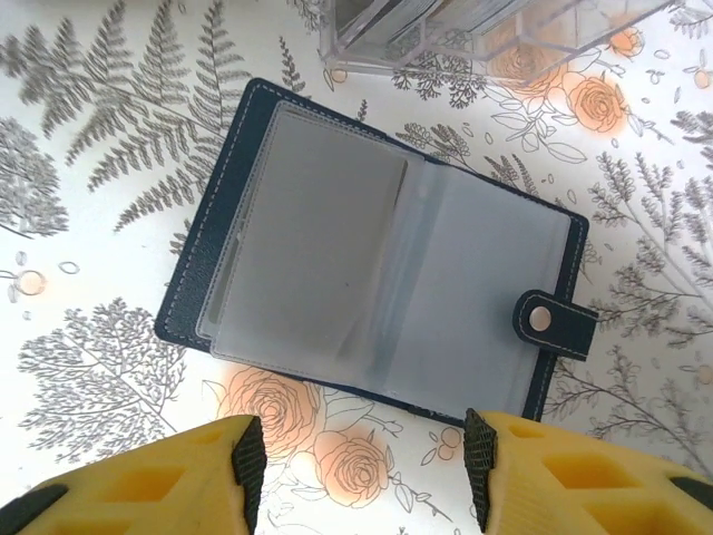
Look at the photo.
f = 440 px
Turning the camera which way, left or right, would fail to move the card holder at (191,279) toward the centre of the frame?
right
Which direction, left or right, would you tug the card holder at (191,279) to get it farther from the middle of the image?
left
